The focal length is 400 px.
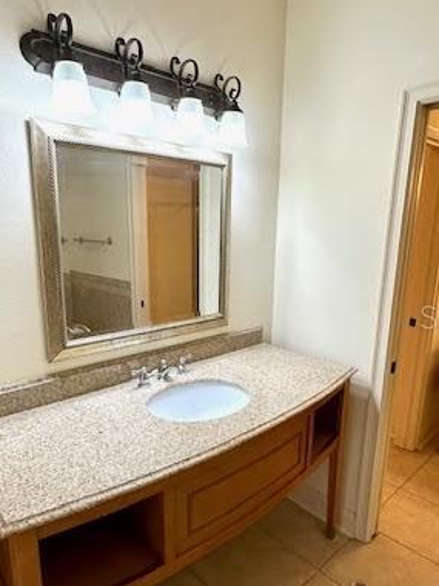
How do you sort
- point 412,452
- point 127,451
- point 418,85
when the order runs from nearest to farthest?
1. point 127,451
2. point 418,85
3. point 412,452

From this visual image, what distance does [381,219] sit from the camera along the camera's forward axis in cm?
171

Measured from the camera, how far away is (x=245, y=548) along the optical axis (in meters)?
1.82

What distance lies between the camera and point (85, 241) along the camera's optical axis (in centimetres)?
136

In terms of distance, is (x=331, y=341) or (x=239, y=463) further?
(x=331, y=341)

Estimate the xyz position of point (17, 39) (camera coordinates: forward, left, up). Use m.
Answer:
(1.16, 0.59, 0.73)

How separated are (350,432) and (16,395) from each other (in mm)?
1463

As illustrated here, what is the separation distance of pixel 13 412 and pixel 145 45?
134 cm

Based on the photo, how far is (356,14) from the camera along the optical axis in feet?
5.59

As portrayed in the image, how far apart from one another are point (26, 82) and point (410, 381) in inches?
104

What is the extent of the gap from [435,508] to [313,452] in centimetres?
108

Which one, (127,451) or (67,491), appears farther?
(127,451)

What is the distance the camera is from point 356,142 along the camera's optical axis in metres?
1.76

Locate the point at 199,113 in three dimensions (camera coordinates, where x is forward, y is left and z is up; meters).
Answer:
(1.52, 0.08, 0.66)

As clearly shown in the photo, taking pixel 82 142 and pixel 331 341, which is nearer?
pixel 82 142

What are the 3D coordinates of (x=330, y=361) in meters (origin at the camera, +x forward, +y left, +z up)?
(1.86, -0.51, -0.32)

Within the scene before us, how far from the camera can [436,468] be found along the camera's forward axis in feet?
8.27

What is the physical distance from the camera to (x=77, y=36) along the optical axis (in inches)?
50.2

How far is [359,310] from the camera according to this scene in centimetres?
180

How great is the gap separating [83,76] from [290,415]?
1.22 m

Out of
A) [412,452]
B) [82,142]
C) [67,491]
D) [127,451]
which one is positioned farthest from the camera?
[412,452]

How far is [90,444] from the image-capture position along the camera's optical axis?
1.07 m

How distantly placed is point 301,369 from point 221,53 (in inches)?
53.5
